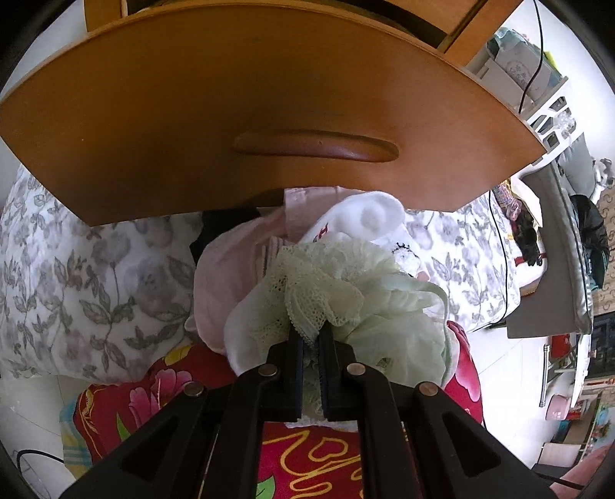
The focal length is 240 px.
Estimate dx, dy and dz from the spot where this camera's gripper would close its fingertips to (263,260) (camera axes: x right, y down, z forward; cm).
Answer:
(-2.7, -3.6, 1.5)

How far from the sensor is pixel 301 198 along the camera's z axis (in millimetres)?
139

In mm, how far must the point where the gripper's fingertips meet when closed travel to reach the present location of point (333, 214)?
66

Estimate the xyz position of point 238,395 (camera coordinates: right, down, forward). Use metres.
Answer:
(-0.021, 0.040, 0.062)

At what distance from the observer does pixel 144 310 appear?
0.23m

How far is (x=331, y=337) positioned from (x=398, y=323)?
3.4 centimetres

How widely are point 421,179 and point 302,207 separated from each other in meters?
0.10

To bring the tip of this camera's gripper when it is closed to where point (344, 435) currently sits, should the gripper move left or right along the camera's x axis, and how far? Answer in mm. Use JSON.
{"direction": "right", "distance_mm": 21}

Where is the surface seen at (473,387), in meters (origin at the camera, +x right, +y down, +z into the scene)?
(0.134, 0.100, 0.134)

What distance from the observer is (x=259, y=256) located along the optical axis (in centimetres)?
14.8

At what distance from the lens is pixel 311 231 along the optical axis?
133 millimetres

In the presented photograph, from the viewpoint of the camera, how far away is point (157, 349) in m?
0.22

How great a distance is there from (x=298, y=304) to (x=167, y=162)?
103 mm

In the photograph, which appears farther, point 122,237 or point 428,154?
point 122,237

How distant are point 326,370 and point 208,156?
11.6 cm

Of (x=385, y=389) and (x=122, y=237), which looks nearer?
(x=385, y=389)

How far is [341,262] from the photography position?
127 millimetres

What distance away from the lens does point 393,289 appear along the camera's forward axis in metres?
0.11

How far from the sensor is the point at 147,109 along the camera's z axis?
2.61 inches

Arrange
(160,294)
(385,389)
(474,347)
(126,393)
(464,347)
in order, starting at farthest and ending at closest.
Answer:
(474,347) → (160,294) → (464,347) → (126,393) → (385,389)

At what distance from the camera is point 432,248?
1.191 feet

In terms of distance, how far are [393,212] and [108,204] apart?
0.20 meters

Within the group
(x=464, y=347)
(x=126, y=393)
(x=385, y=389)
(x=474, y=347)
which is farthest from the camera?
(x=474, y=347)

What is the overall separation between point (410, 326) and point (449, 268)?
33.5 cm

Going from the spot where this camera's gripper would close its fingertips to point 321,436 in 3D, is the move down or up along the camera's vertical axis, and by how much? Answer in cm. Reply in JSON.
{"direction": "down", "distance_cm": 5.6}

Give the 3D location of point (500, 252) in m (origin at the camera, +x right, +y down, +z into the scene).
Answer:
(0.475, -0.026, 0.433)

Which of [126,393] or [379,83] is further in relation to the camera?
[126,393]
